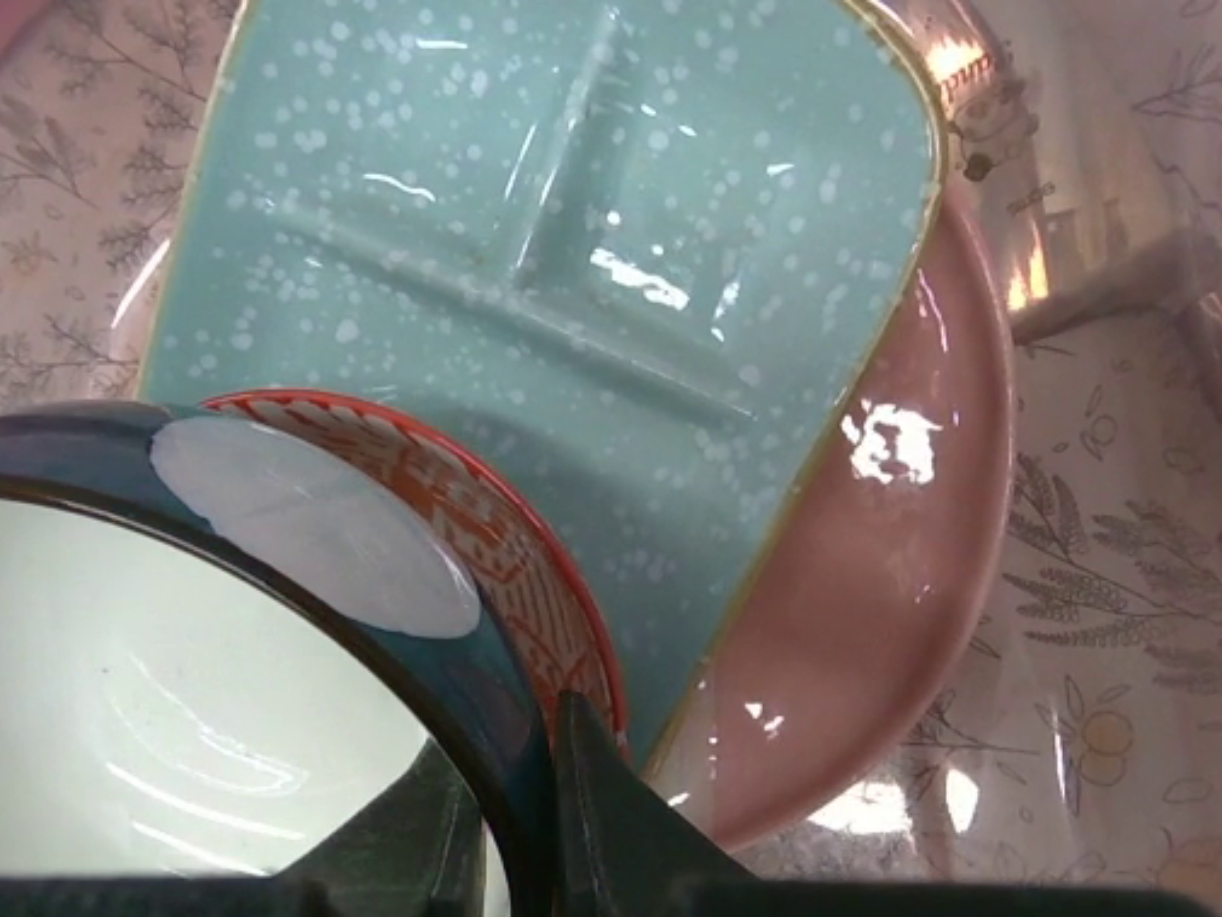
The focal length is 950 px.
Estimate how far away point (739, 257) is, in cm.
17.4
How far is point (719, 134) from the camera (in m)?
0.169
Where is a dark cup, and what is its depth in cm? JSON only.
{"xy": [122, 702], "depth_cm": 15.2}
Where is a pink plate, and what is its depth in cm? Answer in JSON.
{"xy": [872, 608], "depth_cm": 21.3}
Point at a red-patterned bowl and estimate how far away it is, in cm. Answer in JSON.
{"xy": [487, 545], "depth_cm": 15.0}
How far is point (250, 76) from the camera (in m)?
0.183
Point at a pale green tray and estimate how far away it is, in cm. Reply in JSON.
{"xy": [581, 243], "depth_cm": 18.4}
